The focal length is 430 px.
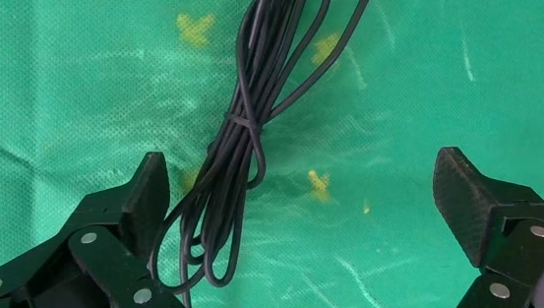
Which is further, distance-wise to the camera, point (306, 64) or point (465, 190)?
point (306, 64)

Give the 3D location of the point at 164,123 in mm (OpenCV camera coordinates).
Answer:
(-40, -12, 161)

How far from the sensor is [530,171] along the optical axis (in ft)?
0.699

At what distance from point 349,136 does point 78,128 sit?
107 millimetres

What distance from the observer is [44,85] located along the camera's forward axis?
14.7 centimetres

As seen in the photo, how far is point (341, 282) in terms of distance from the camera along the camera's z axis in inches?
7.71

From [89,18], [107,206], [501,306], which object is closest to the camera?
[501,306]

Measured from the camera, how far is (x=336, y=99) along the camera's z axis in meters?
0.178

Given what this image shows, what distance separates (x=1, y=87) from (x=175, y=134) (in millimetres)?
60

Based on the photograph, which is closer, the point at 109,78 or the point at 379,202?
the point at 109,78

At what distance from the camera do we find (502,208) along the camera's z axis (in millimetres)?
113

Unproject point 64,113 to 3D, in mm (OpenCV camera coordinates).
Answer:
(-73, -14, 151)

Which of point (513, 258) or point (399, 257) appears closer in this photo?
point (513, 258)

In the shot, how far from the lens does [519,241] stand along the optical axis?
0.097 meters

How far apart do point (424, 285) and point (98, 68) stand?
175mm

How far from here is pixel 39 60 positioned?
14.5cm

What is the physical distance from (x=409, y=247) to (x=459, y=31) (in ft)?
0.330

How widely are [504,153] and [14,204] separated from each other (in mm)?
212

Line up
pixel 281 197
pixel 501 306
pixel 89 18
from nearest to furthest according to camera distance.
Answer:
pixel 501 306
pixel 89 18
pixel 281 197

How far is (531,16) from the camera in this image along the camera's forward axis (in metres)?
0.197

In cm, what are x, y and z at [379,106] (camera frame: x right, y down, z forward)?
(4.6, -2.0, 18.4)

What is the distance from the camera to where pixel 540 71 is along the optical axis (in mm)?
204

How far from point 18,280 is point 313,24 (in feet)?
0.421
